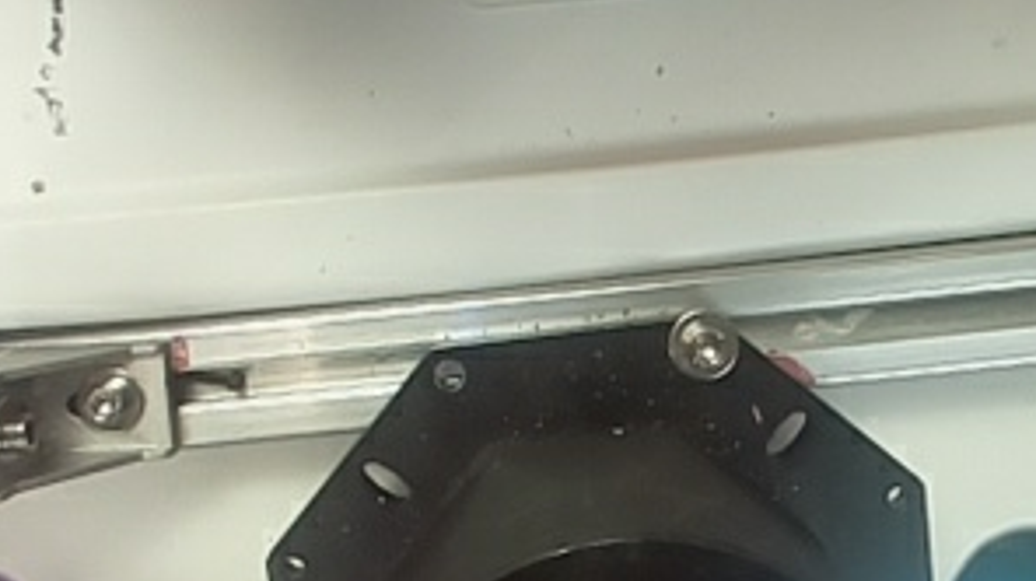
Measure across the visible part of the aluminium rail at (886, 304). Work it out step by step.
True size: about 2.9 cm
Edges: (881, 252), (895, 377)
Apparent size = sqrt((895 - 881)^2 + (377 - 252)^2) = 126 px
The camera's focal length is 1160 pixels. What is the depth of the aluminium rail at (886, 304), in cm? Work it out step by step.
Depth = focal length * true size / apparent size = 1160 * 2.9 / 126 = 26.7 cm
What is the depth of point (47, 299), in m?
0.271
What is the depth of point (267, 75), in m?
0.272
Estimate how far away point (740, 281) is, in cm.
26.6
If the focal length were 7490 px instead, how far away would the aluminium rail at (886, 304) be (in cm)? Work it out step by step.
Depth = focal length * true size / apparent size = 7490 * 2.9 / 126 = 172.4 cm
